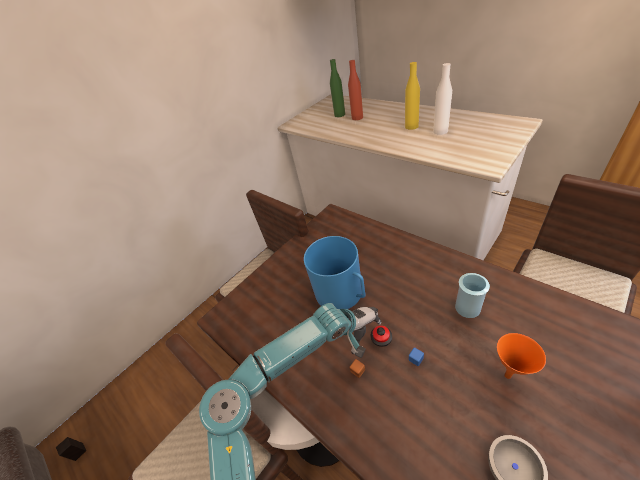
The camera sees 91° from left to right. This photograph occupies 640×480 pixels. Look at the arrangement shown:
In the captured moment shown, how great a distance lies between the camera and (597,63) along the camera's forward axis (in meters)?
1.728

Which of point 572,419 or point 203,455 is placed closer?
point 572,419

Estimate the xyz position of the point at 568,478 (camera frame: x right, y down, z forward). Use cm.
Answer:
(54.9, 52.7, 69.5)

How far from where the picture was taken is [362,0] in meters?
2.329

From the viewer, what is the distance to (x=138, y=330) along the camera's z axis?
6.493 feet

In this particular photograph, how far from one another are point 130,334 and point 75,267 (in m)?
0.577

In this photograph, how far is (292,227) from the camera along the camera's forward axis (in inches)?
55.85

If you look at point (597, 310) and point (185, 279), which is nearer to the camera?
point (597, 310)

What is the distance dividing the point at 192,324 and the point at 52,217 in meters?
1.056

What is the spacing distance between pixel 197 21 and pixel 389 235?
4.796 ft

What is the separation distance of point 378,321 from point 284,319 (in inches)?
14.40

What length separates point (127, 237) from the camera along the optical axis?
5.667 feet

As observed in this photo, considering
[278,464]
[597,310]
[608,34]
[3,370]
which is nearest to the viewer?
[597,310]

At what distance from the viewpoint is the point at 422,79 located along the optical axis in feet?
7.881

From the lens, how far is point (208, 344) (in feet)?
6.656

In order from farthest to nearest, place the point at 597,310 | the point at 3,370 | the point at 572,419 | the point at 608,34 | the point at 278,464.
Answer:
1. the point at 608,34
2. the point at 3,370
3. the point at 278,464
4. the point at 597,310
5. the point at 572,419

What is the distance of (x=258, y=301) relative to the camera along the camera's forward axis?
1202mm

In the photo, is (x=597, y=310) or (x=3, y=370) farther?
(x=3, y=370)

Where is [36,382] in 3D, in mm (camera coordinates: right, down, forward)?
(-1478, 743, 1639)

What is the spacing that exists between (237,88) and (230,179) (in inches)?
21.97

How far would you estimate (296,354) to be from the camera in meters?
0.668

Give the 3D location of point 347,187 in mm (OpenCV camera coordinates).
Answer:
(195, -373, 2232)

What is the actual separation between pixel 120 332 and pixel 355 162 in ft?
5.848
